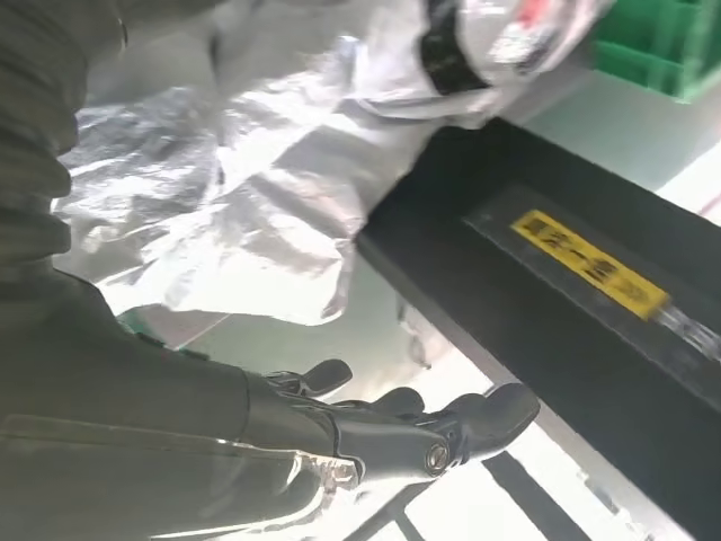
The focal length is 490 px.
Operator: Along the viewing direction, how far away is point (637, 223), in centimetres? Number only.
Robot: 28
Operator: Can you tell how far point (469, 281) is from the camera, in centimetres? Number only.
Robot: 28
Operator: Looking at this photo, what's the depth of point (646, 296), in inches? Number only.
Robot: 10
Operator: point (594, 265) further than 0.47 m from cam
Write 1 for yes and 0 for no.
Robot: 0
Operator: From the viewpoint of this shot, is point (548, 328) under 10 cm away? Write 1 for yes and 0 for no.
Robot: 0
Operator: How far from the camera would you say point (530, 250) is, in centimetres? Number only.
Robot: 28
